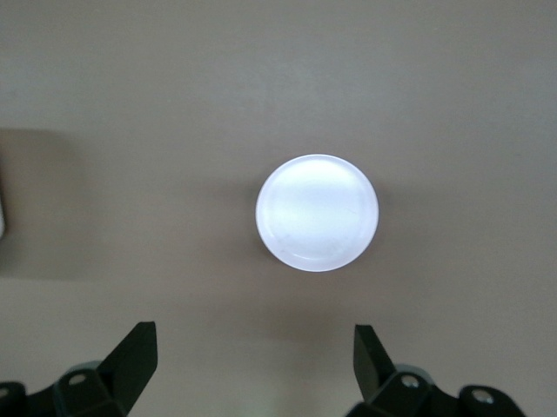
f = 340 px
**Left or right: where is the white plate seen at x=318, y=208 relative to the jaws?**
right

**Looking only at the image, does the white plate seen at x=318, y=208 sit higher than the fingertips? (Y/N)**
Y

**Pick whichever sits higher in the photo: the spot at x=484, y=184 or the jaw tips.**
the spot at x=484, y=184

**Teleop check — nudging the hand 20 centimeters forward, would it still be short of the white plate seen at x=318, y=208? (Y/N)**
Y

